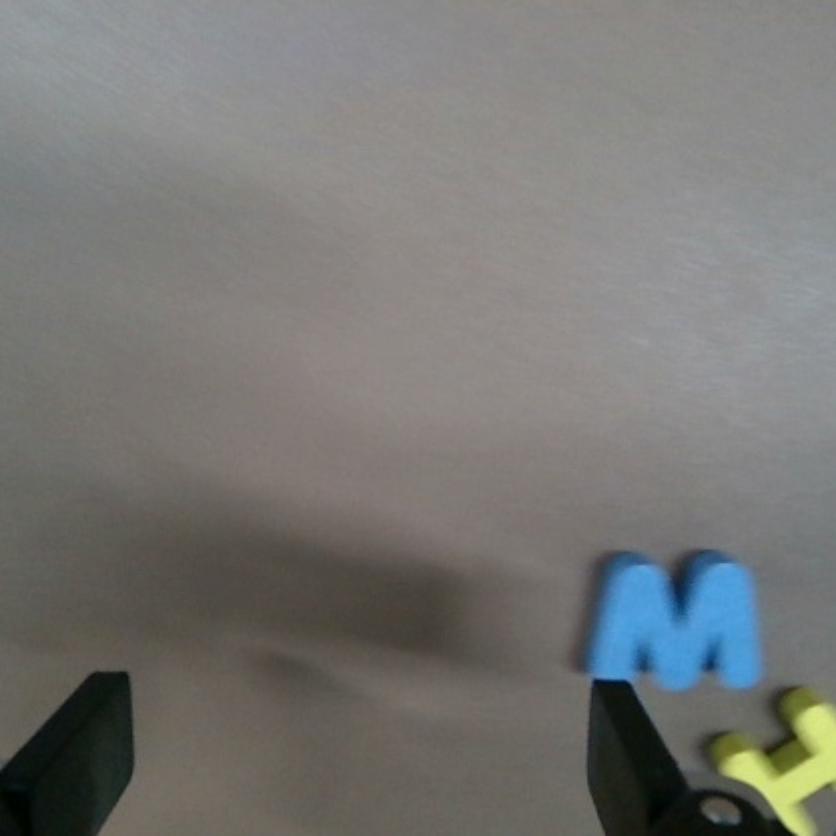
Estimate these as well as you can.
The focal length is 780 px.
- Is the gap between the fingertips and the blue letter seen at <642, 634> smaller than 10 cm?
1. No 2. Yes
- 2
